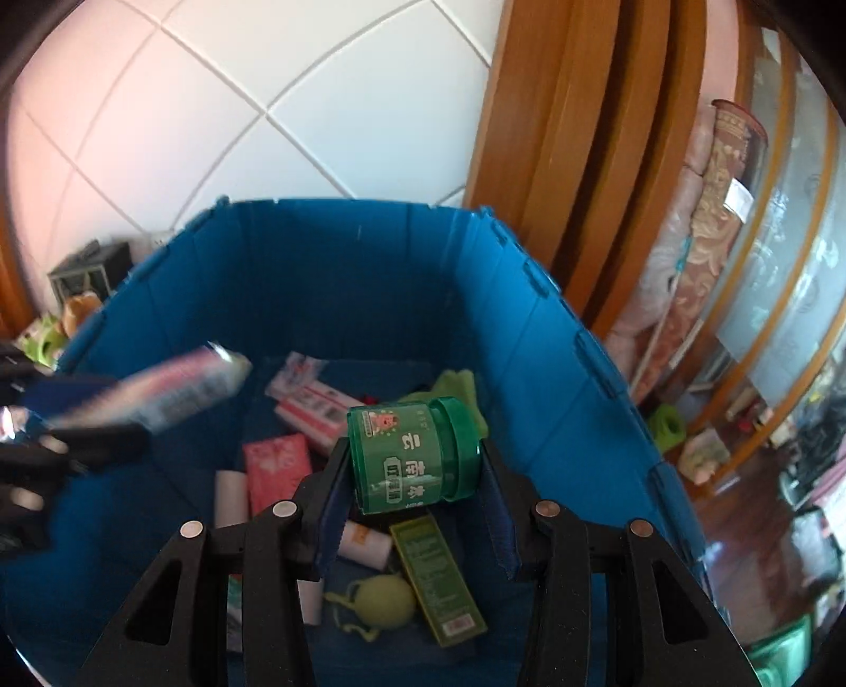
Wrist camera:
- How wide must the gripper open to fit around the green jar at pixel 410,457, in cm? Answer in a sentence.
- The green jar at pixel 410,457 is roughly 4.3 cm across.
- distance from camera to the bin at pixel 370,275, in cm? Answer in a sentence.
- The bin at pixel 370,275 lies at roughly 49.2 cm from the camera.
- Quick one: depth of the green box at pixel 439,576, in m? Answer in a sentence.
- The green box at pixel 439,576 appears at a camera distance of 0.290 m.
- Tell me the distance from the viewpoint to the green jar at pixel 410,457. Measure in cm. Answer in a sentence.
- From where the picture was taken, the green jar at pixel 410,457 is about 10.0 cm away.
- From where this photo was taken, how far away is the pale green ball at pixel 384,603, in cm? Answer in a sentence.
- The pale green ball at pixel 384,603 lies at roughly 26.8 cm from the camera.
